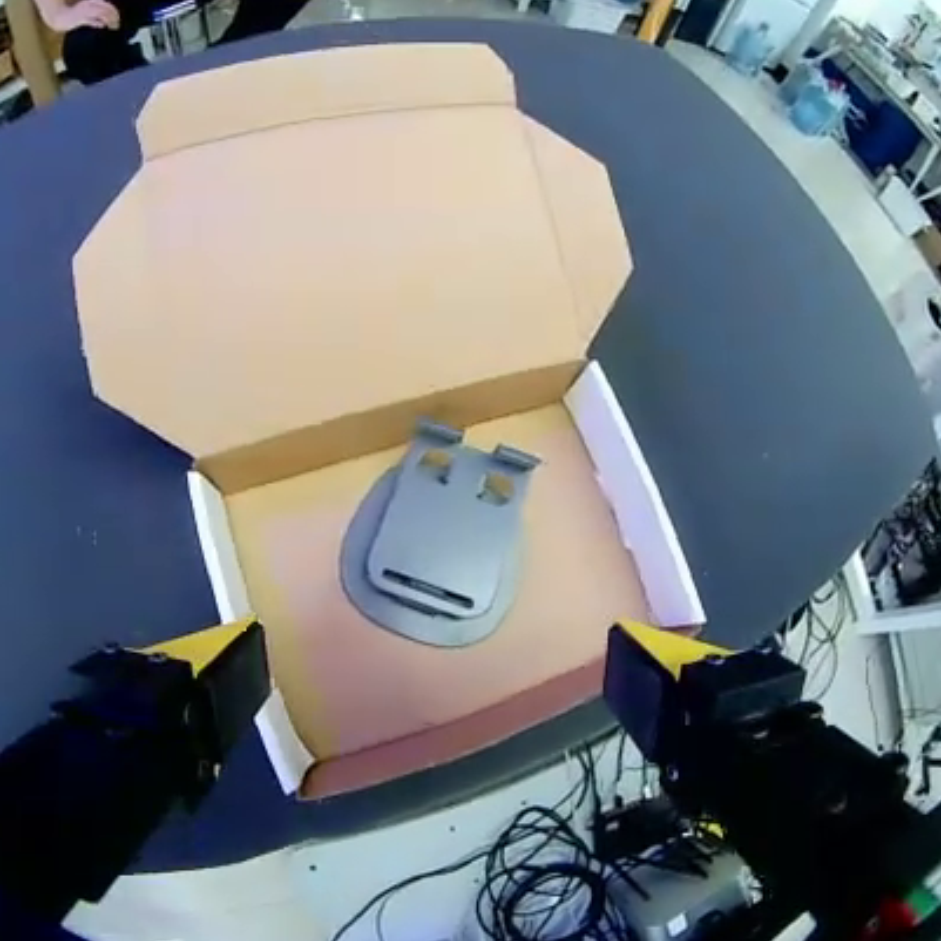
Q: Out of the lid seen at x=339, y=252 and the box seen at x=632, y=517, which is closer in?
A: the lid
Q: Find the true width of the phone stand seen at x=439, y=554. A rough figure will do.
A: 82 millimeters
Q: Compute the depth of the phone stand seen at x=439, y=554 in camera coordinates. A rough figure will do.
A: 211 millimeters
